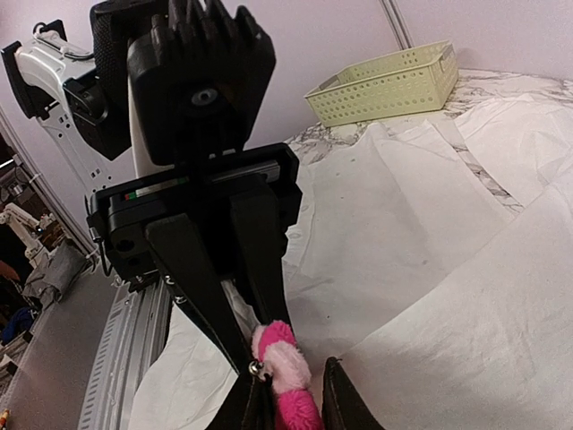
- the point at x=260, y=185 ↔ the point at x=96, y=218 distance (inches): 2.9
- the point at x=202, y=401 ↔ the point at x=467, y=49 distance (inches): 29.5
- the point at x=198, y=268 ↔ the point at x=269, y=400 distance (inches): 2.1
